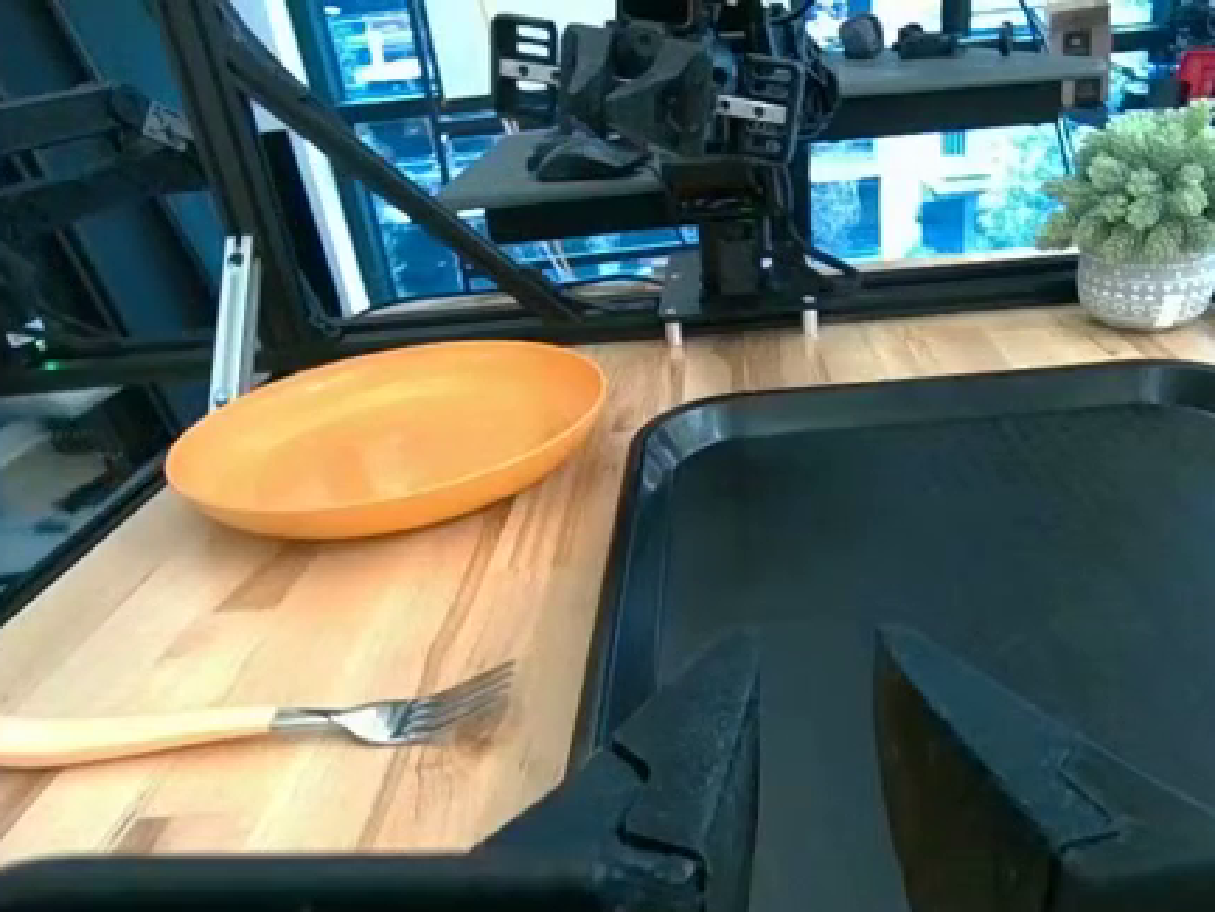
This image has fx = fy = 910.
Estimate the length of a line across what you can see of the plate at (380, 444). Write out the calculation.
Actual size ~ 23.4 cm
Edges: (171, 485), (601, 400)
Size in the image = sqrt((601 - 171)**2 + (485 - 400)**2) = 438 px
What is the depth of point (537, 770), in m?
0.317
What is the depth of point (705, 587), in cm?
40.2
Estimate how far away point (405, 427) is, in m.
0.598
